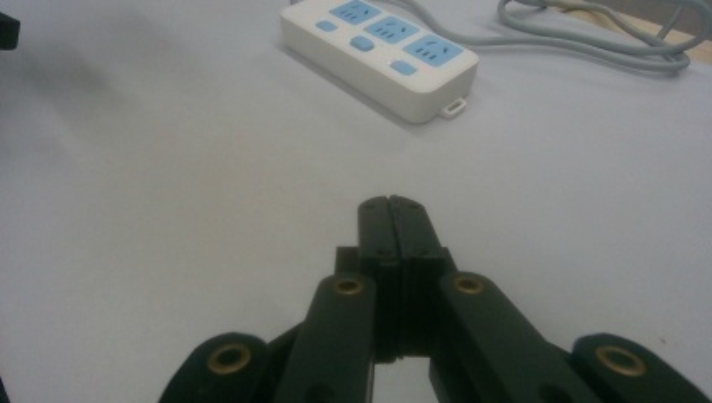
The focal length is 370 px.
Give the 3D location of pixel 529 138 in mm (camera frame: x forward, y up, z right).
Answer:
(257, 45, 124)

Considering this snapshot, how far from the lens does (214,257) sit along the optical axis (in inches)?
7.83

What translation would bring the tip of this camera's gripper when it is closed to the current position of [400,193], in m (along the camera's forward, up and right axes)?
(0.114, 0.014, 0.019)

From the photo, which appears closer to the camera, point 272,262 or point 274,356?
point 274,356

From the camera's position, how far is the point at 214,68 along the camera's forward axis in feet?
1.009

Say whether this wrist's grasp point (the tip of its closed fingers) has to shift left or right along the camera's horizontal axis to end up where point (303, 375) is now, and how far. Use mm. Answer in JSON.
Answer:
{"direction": "left", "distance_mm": 16}

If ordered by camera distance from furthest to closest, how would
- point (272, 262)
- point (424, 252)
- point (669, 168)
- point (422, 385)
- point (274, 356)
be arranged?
point (669, 168) > point (272, 262) > point (422, 385) > point (424, 252) > point (274, 356)

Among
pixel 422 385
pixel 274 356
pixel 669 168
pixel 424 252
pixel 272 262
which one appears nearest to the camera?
pixel 274 356

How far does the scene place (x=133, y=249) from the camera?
202 millimetres

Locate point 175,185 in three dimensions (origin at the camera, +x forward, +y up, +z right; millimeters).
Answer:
(230, 11, -113)

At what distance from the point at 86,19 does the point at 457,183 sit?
15.37 inches

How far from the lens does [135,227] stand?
21.1 cm

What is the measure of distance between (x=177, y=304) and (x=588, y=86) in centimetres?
33.4

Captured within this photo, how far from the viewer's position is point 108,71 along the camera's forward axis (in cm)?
30.5

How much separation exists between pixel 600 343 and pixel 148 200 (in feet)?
0.769

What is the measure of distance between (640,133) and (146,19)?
1.456 ft

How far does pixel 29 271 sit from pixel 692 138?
429mm

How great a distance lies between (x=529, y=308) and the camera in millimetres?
183

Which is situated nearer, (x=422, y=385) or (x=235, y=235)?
(x=422, y=385)

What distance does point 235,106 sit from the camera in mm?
277

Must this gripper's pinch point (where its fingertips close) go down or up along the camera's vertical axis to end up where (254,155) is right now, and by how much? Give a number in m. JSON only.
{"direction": "up", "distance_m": 0.040}

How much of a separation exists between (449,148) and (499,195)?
0.157ft

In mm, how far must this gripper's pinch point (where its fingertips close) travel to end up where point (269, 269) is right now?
103

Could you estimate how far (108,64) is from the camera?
0.310 m

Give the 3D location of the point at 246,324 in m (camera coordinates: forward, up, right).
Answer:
(0.177, -0.060, -0.053)

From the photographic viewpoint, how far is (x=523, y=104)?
27.9 centimetres

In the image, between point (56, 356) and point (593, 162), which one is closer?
point (56, 356)
